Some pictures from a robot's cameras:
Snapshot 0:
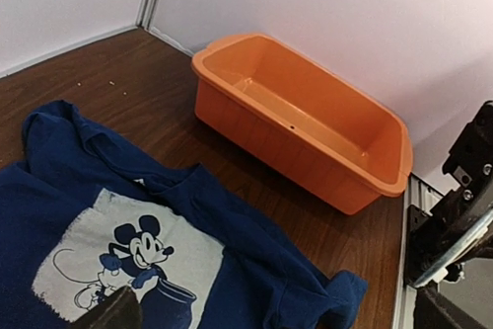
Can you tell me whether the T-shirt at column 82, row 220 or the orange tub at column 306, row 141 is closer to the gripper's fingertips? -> The T-shirt
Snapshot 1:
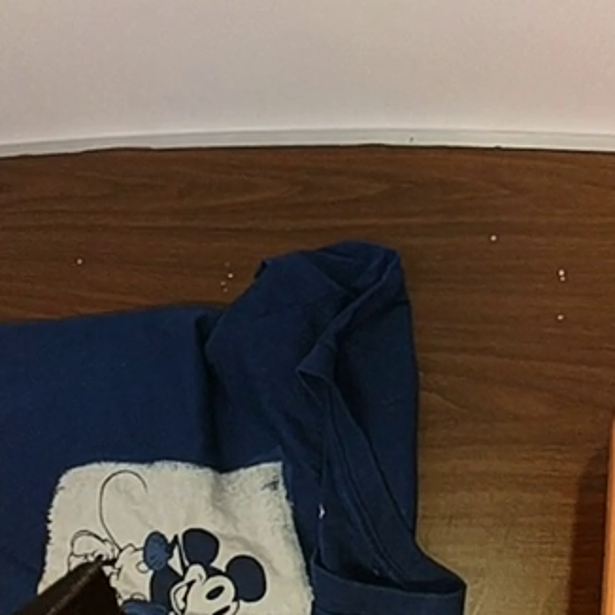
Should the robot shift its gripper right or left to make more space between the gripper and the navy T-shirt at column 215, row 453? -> Right
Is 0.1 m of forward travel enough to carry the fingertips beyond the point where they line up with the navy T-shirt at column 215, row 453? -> Nope
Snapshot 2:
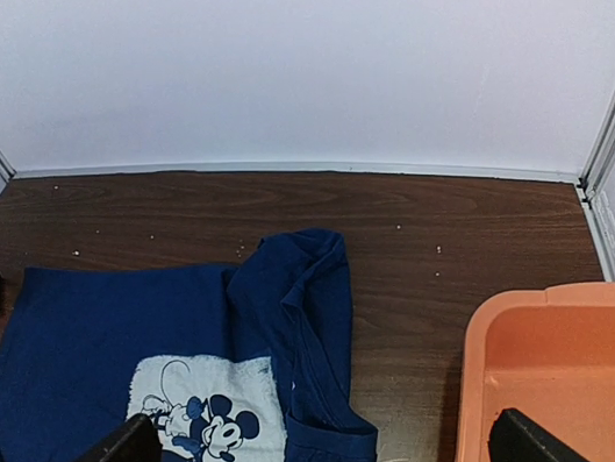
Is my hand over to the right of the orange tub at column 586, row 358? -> Nope
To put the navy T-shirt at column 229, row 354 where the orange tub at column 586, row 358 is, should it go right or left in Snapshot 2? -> Right
